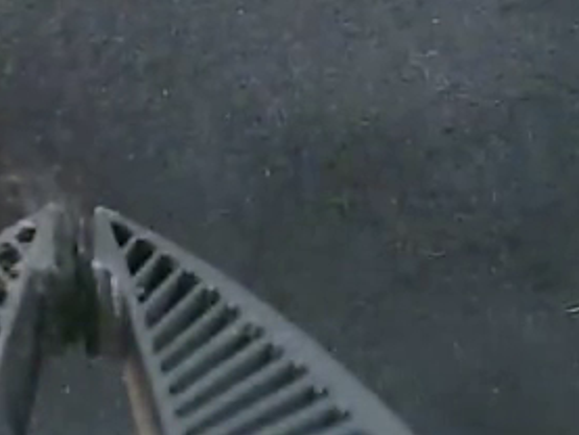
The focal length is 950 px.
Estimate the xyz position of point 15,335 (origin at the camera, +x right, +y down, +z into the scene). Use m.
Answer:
(-0.031, 0.014, 0.107)

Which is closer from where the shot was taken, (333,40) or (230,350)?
(230,350)

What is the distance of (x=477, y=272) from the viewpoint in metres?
0.19

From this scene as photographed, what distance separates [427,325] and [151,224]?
58 millimetres

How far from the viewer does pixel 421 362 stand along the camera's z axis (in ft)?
0.61

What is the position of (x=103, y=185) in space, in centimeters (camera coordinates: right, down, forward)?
(-3.9, -0.7, 20.0)

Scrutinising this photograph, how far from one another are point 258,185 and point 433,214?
0.04 meters

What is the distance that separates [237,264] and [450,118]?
0.05 m

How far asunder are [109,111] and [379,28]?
0.202 feet

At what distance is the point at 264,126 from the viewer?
20.3 cm

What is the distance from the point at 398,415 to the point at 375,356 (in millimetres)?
11

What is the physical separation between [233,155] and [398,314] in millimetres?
46

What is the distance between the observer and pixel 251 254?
0.20 metres

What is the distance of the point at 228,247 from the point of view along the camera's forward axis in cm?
19.5

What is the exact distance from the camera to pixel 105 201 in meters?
0.20

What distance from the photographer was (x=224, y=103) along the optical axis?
8.05 inches

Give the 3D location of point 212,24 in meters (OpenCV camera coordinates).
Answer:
(-0.017, -0.043, 0.210)

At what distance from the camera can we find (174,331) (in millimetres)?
110

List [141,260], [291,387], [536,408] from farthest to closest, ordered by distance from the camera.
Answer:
[536,408], [141,260], [291,387]

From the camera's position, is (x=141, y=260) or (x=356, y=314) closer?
(x=141, y=260)

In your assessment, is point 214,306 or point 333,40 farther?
point 333,40

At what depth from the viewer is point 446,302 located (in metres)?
0.19

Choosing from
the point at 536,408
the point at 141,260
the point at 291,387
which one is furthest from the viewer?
the point at 536,408
